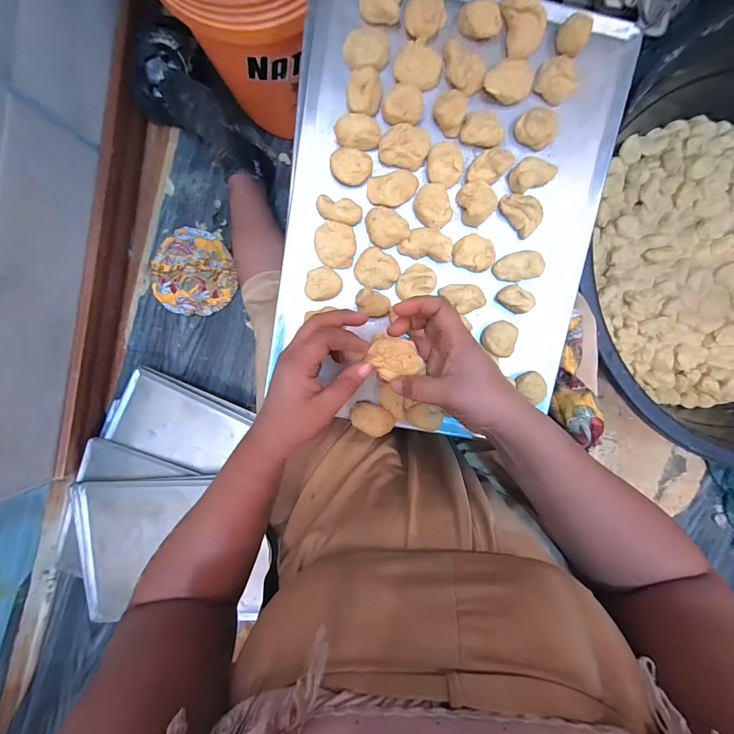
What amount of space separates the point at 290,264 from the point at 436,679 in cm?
36.5

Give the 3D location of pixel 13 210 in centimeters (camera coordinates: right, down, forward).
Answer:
(-54.4, -24.1, 52.2)

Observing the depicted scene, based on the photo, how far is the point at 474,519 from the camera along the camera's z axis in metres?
0.305

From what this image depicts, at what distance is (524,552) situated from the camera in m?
0.292

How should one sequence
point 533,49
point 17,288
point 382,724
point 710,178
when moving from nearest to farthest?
point 382,724 → point 533,49 → point 17,288 → point 710,178

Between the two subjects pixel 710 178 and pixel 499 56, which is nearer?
pixel 499 56

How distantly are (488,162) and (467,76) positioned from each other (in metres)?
0.084

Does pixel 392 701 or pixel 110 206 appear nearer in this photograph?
pixel 392 701

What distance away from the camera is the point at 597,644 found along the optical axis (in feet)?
0.658

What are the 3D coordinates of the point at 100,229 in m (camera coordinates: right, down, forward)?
(-0.516, -0.265, 0.653)

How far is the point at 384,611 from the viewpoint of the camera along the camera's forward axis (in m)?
0.217

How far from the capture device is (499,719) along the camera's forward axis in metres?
0.166

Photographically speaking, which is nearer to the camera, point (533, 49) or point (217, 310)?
point (533, 49)

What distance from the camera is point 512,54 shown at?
341 mm

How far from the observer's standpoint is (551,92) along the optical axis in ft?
1.129

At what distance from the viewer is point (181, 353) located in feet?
2.563

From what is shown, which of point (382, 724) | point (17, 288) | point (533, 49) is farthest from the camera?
point (17, 288)

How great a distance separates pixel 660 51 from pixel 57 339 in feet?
3.701

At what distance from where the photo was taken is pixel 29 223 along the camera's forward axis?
1.810ft

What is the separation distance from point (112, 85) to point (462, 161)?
68.2 centimetres

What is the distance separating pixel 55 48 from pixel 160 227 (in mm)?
284

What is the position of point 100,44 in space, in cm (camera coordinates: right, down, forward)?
(-44.9, -54.5, 57.9)

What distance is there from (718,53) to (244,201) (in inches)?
32.40
